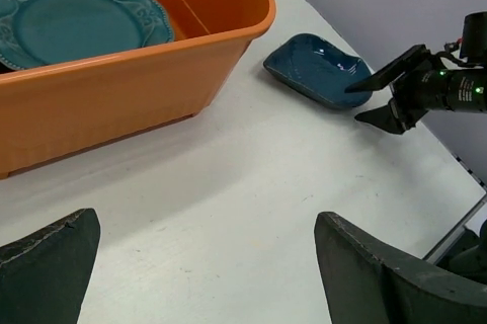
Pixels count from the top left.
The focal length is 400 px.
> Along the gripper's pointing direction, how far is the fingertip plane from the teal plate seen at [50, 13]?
336 mm
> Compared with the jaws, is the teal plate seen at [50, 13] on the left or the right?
left
